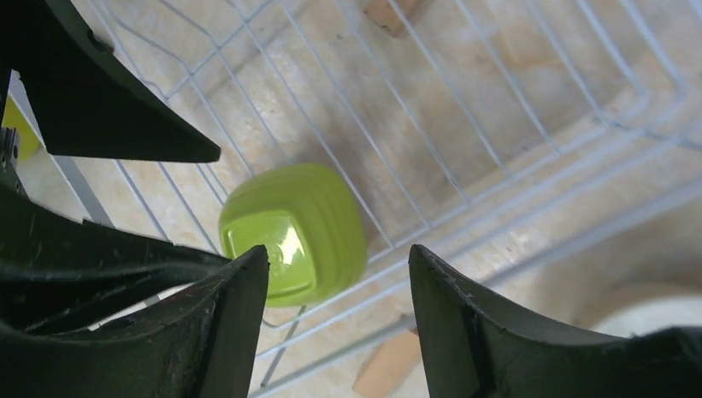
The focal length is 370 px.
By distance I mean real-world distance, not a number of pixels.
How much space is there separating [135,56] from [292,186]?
8.34 inches

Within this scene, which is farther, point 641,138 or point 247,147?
point 247,147

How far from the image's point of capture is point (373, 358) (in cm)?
29.4

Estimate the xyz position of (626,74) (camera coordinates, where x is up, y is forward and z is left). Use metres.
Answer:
(0.075, 0.221, -0.166)

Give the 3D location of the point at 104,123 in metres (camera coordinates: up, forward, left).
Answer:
(0.033, 0.162, 0.109)

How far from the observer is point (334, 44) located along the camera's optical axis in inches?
10.67

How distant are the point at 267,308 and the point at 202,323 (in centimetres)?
26.4

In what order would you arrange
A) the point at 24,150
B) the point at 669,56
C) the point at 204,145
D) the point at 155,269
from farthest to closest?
the point at 24,150 > the point at 669,56 > the point at 204,145 > the point at 155,269

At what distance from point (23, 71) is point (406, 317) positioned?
0.27 m

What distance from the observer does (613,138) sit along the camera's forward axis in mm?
233

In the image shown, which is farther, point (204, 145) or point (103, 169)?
point (103, 169)

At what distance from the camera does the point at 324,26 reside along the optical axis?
10.65 inches

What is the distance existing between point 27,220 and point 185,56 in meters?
0.26

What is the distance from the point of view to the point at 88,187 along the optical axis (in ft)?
1.19

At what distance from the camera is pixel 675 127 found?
223mm

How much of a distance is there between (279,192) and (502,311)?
0.17 metres

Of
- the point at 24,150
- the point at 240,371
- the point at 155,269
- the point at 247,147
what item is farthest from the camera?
the point at 24,150

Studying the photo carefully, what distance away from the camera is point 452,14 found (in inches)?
9.67

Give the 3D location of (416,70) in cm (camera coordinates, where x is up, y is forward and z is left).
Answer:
(8.9, 25.8, -4.6)

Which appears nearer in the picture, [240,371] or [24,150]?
[240,371]

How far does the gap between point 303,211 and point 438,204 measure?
0.342 ft

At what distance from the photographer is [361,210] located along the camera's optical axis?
287mm

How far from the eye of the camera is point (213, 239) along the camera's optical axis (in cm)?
33.3
